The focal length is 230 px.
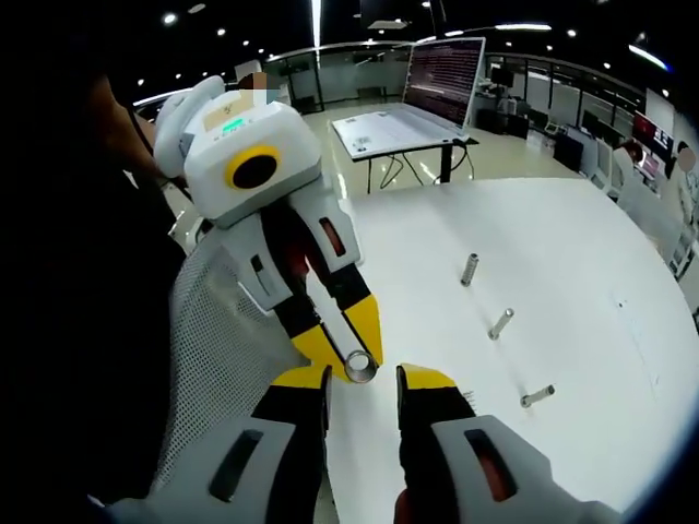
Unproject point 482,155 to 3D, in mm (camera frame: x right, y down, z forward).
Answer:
(1736, -1564, 2642)

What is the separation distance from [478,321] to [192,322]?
0.349 m

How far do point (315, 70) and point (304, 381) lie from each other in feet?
20.603

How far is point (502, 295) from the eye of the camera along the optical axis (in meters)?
0.305

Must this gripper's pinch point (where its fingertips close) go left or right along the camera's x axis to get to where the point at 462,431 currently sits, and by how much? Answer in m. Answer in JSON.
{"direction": "right", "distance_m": 0.027}

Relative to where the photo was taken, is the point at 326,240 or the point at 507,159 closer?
the point at 326,240

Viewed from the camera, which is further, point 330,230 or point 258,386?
point 258,386

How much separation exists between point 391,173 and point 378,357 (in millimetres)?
2599

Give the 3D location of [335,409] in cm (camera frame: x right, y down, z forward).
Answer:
(-2.6, 16.5, 22.9)

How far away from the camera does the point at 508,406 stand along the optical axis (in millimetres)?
195

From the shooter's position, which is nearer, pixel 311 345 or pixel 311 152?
pixel 311 152

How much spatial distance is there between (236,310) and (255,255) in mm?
151

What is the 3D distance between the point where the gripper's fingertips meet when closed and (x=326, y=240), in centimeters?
8.2

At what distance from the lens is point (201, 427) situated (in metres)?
0.140

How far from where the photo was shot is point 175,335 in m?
0.161

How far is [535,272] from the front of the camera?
1.058ft

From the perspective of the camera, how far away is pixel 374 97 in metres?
4.500

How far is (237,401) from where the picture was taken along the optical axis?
0.196 m

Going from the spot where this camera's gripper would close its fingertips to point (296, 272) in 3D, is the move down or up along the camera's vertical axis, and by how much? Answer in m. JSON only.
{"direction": "up", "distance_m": 0.058}

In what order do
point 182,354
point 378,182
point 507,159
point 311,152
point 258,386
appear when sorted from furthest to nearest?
point 507,159, point 378,182, point 258,386, point 182,354, point 311,152

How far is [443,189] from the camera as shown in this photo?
1.738ft

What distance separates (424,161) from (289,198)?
9.498ft

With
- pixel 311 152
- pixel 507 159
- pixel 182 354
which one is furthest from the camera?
pixel 507 159

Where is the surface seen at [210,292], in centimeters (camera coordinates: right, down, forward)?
(-16.2, 2.8, 21.5)

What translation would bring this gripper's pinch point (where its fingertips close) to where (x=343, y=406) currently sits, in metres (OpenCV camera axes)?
(-0.021, 0.099, 0.106)

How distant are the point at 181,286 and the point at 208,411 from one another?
12.8 cm

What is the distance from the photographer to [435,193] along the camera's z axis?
518 millimetres
